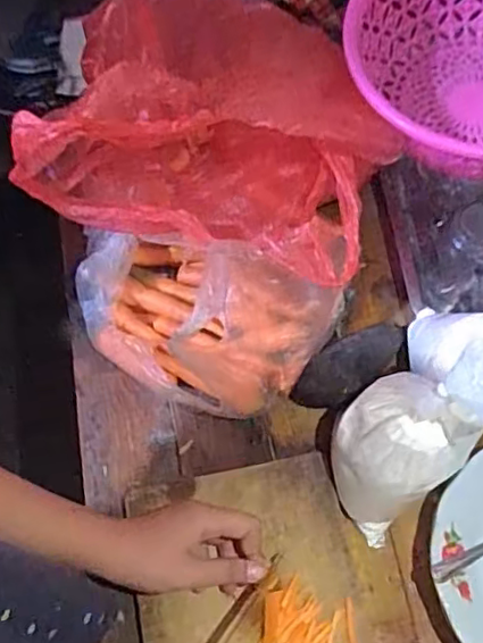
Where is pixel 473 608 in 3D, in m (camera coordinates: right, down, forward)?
(0.180, 0.223, 0.510)

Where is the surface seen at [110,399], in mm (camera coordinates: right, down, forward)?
(-119, 73, 628)

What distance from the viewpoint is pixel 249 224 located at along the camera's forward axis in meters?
0.636

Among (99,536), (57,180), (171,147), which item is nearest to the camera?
(99,536)

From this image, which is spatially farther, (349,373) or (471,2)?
(471,2)

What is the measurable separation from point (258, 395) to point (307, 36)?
32.5 centimetres

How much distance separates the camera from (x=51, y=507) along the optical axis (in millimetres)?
472

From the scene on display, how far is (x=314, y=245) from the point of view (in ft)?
1.797

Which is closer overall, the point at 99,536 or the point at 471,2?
the point at 99,536

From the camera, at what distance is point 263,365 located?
625 mm

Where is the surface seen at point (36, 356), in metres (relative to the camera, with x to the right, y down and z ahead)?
(-0.441, 0.079, 1.500)

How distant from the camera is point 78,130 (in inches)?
17.95

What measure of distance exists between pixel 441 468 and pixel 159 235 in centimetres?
30.1

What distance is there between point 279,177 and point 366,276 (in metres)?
0.139

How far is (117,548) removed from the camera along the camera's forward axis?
484 millimetres

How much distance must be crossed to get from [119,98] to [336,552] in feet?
1.297

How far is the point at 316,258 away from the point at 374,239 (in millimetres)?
182

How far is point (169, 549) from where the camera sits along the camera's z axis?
496 mm

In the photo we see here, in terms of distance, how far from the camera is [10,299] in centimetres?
150.3

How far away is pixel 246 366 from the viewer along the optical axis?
0.624 m

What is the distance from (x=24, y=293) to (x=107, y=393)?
941 mm

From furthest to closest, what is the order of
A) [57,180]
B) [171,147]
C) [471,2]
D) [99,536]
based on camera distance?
[471,2], [171,147], [57,180], [99,536]

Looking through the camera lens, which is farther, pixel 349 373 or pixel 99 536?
pixel 349 373
